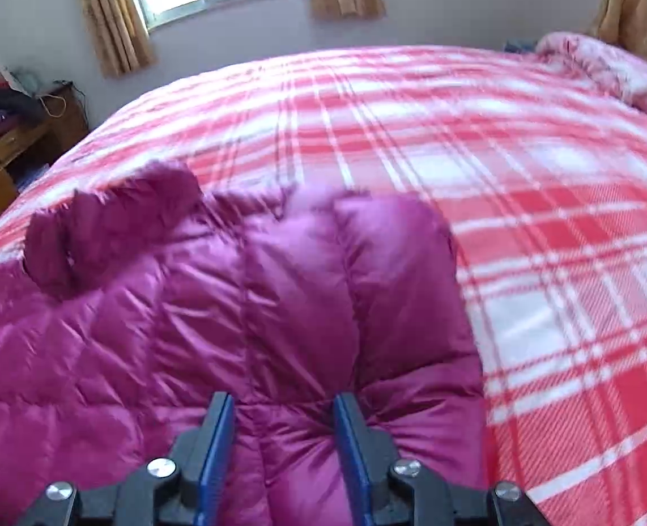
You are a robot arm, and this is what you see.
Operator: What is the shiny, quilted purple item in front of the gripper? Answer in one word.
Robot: Jacket
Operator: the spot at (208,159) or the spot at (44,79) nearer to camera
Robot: spot at (208,159)
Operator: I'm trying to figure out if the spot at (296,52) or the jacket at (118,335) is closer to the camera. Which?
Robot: jacket at (118,335)
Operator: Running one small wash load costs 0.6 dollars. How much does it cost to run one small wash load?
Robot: One small wash load costs 0.6 dollars.
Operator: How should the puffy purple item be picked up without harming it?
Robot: Pinch the fabric gently and lift slowly.
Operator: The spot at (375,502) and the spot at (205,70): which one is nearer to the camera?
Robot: spot at (375,502)
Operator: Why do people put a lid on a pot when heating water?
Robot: To keep heat in and boil faster.
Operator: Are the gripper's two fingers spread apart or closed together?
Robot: The two fingers are spread apart.
